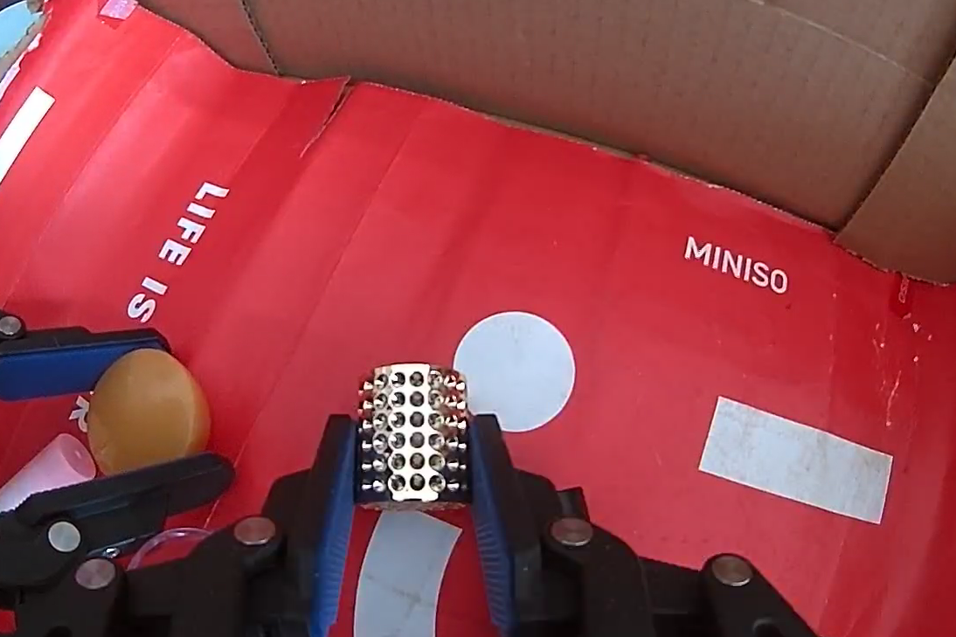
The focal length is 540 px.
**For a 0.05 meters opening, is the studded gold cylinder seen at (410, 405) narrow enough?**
yes

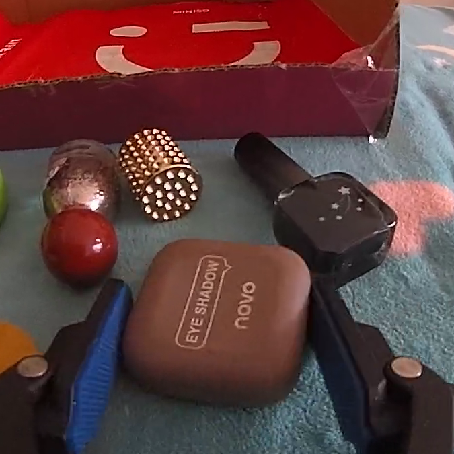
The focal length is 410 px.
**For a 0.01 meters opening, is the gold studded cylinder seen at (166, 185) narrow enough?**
no

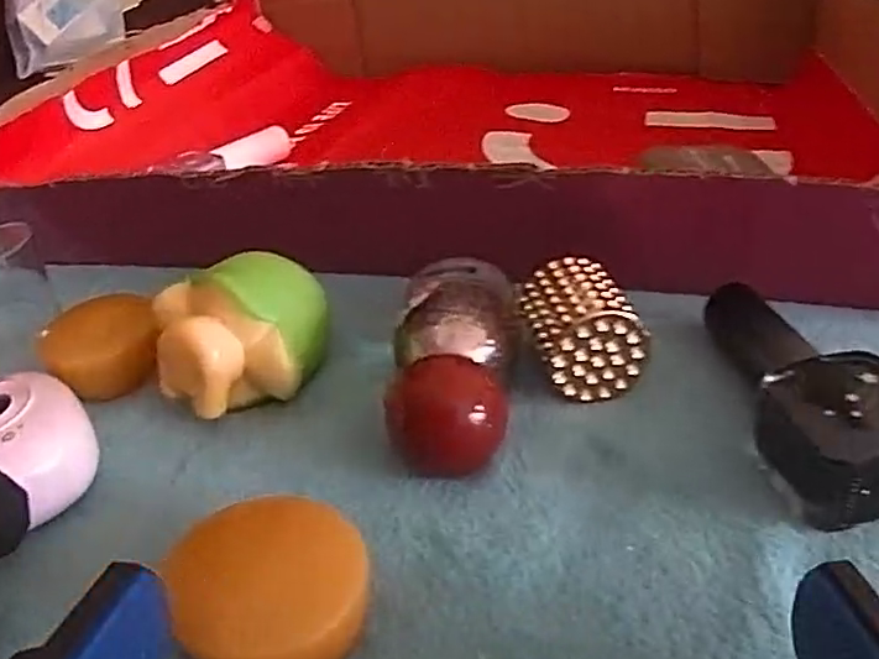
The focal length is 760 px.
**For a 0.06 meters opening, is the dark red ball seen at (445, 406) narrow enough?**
yes

